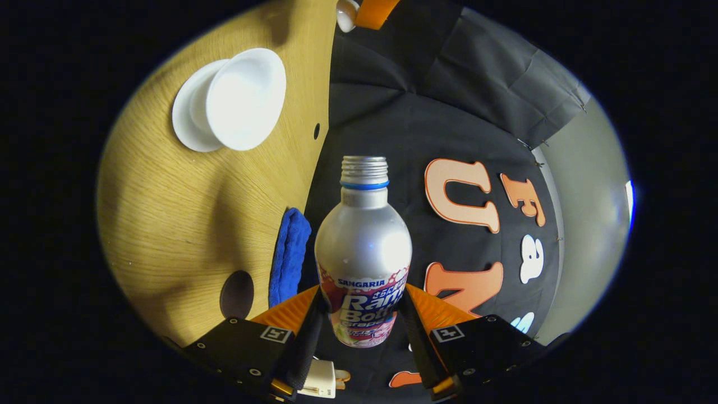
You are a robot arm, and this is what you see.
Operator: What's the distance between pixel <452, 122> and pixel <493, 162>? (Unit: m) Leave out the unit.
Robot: 0.293
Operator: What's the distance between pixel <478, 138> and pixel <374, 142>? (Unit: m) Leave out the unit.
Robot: 0.547
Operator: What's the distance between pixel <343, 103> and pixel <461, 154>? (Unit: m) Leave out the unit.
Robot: 0.580
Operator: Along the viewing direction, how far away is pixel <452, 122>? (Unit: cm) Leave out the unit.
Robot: 70.0
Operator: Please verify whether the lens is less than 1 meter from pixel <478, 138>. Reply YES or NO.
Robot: YES
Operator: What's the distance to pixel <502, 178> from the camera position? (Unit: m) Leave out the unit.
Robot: 0.640
